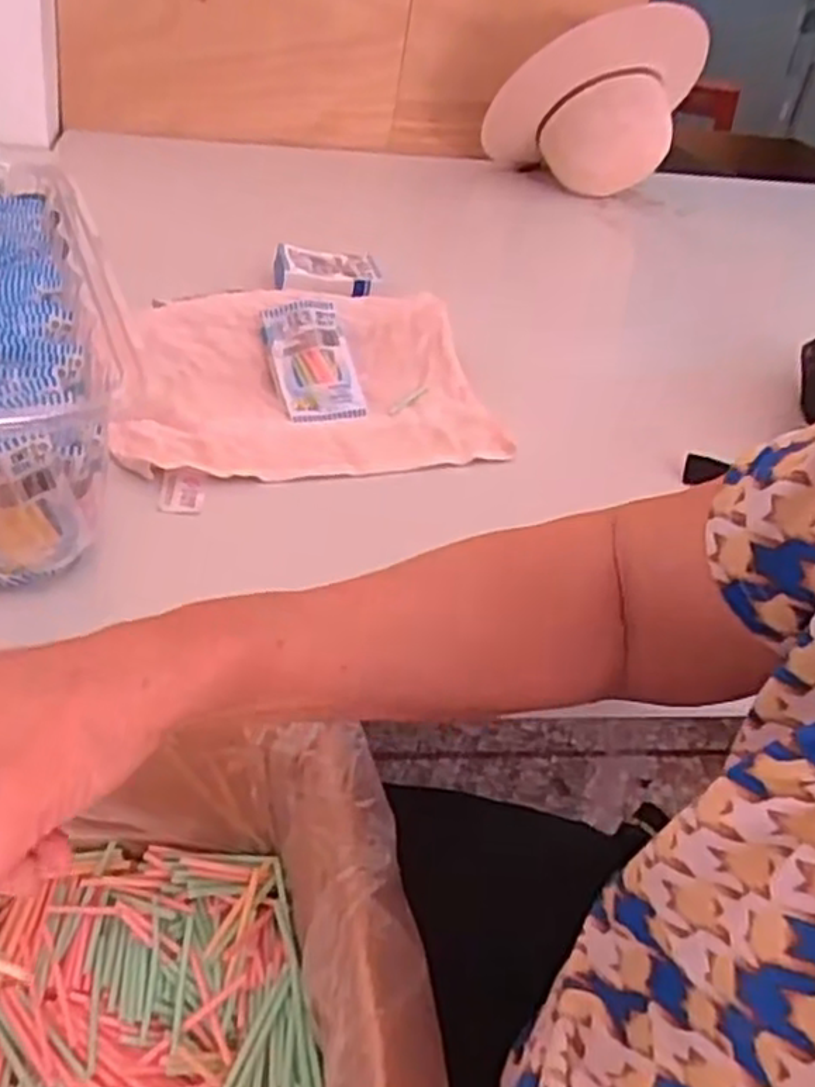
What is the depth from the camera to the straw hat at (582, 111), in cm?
129.1
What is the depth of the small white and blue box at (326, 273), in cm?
93.8
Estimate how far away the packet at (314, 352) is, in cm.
71.6
